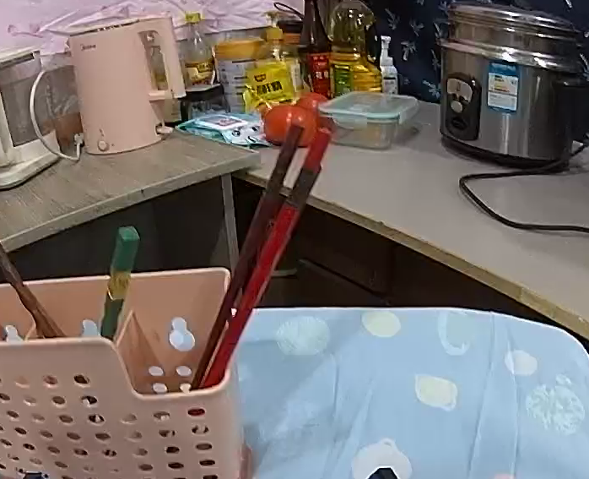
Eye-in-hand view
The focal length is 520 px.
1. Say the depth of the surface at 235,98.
1056 millimetres.
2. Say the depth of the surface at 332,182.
759 millimetres.
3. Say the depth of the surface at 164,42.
826 millimetres.
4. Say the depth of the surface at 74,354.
242 millimetres.
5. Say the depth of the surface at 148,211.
1090 millimetres.
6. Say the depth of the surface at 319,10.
1098 millimetres.
